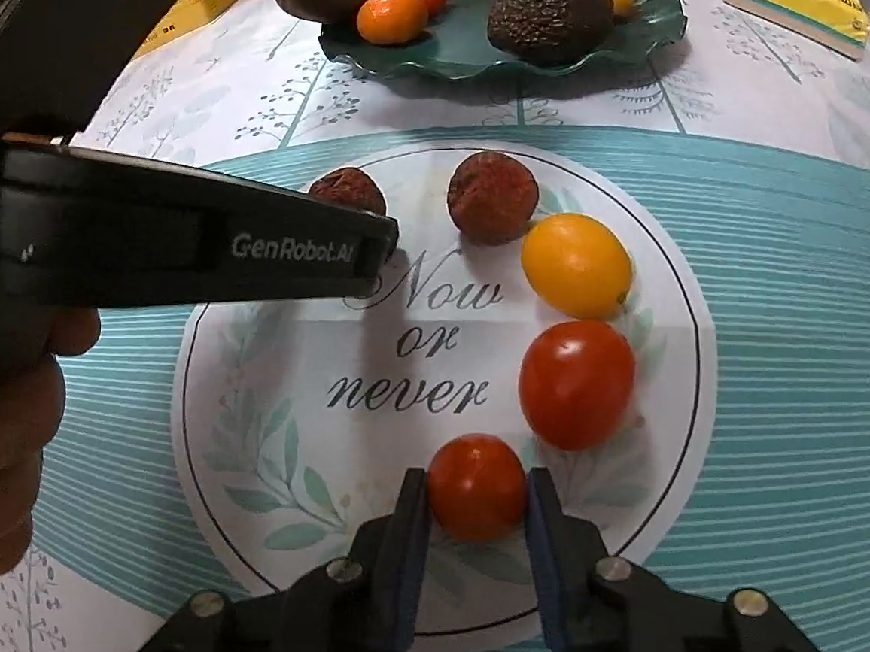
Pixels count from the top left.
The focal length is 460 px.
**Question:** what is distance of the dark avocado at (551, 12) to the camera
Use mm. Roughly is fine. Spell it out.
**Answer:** One hundred seventy-six millimetres.

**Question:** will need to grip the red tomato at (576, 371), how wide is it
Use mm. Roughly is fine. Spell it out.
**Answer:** Thirty-one millimetres.

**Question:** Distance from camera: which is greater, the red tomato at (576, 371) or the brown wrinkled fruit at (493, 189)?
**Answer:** The brown wrinkled fruit.

